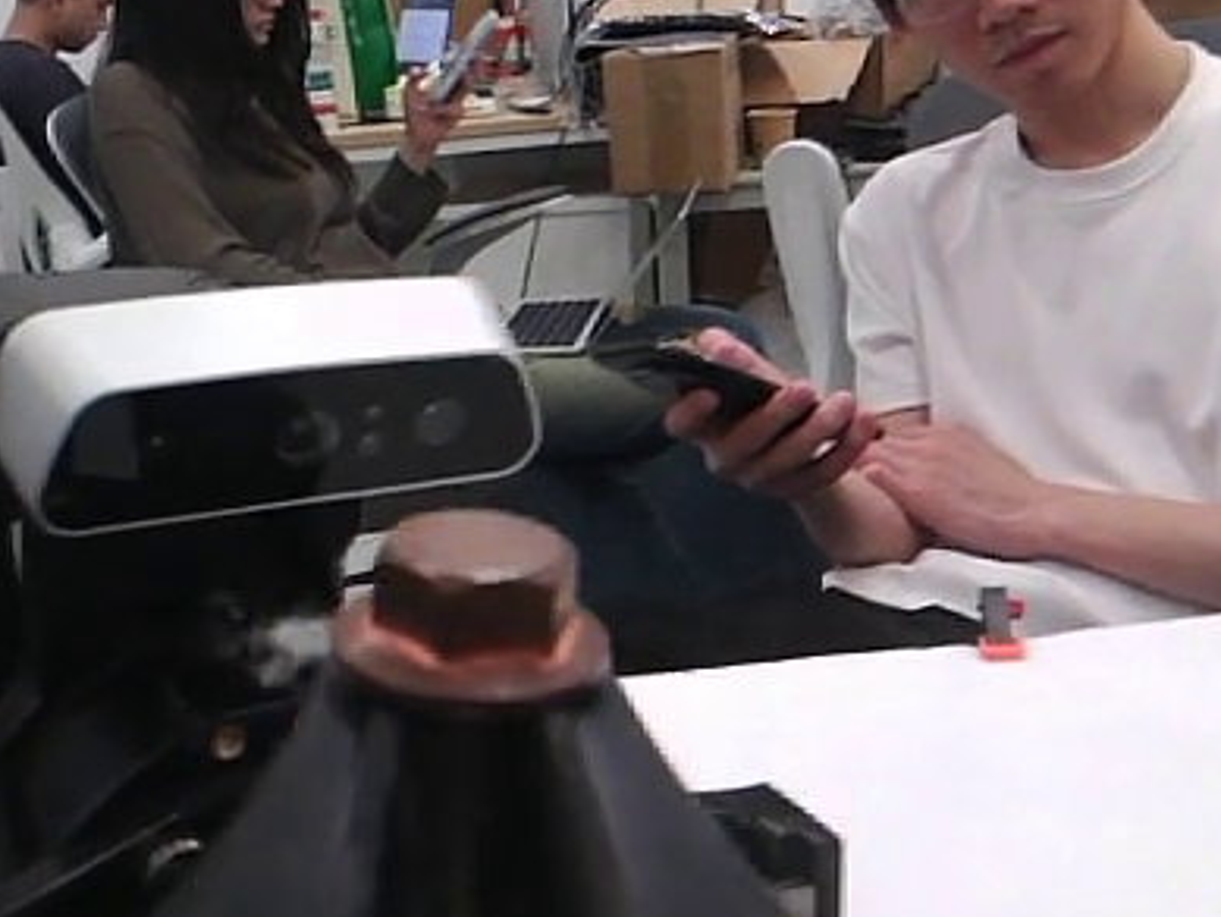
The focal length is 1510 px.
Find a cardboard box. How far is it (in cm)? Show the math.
Location: (670, 92)
Edges: (668, 45), (679, 192)
Apparent size = sqrt((679 - 668)^2 + (192 - 45)^2) = 147 px
Real size ≈ 19.2 cm
Depth = focal length * real size / apparent size = 1510 * 19.2 / 147 = 197.2 cm
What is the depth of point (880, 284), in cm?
107.9
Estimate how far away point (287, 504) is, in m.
0.212
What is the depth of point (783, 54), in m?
2.048
